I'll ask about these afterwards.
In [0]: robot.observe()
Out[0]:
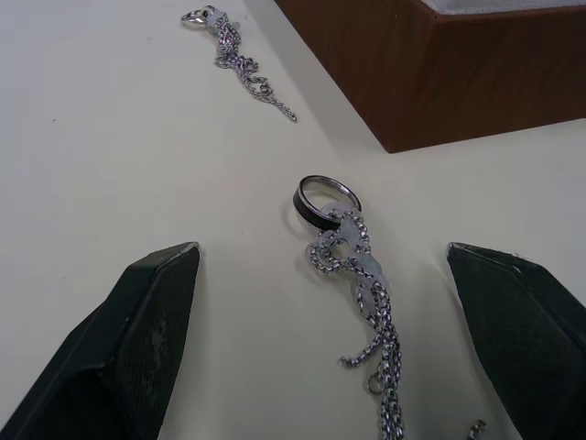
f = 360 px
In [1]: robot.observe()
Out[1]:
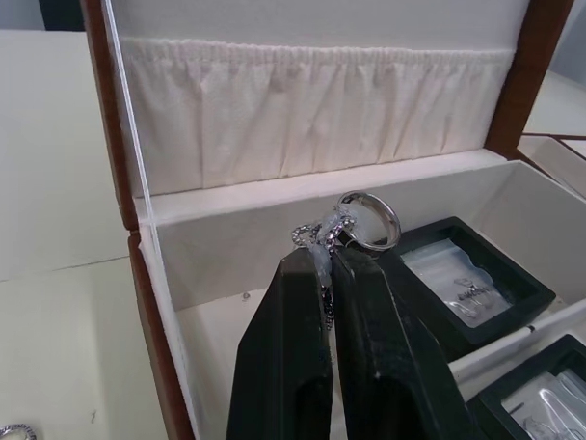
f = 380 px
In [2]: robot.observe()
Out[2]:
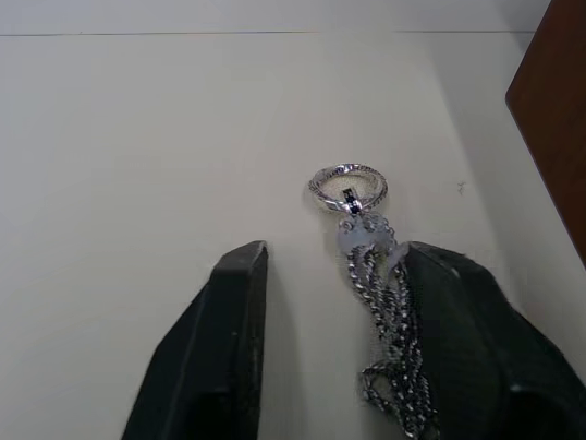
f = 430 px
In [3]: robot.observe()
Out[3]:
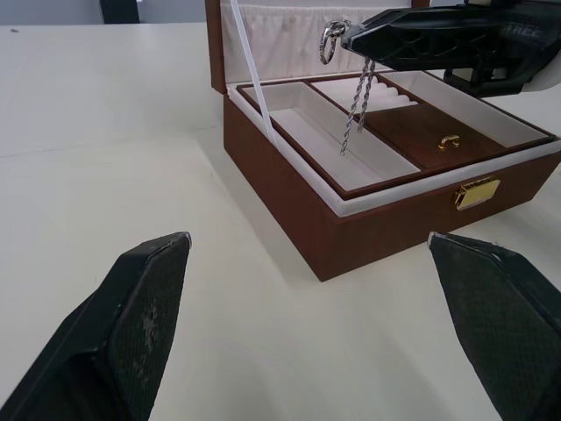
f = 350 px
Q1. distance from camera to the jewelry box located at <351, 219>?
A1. 18.7cm.

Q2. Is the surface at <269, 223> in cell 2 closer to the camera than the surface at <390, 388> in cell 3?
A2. Yes.

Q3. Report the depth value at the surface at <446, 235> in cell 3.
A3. 9.3cm.

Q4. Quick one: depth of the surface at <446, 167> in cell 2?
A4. 12.7cm.

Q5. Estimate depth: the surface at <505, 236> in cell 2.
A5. 11.1cm.

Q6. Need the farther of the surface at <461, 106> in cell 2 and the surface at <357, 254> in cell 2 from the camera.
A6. The surface at <461, 106> in cell 2.

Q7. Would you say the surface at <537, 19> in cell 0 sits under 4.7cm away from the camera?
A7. No.

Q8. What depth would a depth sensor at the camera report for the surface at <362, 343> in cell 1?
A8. 6.4cm.

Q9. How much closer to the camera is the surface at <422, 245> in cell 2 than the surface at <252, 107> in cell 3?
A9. 16.6cm.

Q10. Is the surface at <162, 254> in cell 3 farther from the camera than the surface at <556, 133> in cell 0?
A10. No.

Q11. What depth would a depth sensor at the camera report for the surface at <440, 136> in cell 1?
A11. 22.1cm.

